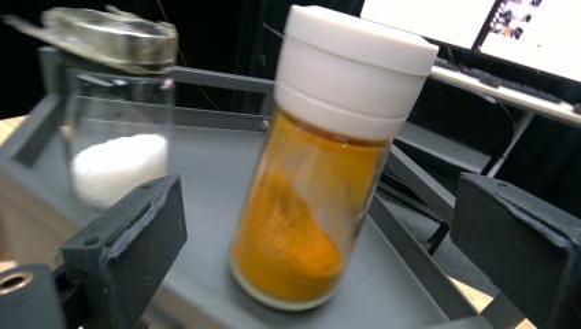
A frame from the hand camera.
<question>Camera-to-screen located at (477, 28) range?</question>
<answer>~151.3 cm.</answer>
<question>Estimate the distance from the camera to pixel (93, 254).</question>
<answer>~5.6 cm.</answer>
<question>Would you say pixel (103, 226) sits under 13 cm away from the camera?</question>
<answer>Yes.</answer>
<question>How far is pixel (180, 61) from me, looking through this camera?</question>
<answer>~153.5 cm.</answer>
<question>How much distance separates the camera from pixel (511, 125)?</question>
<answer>~87.5 cm.</answer>
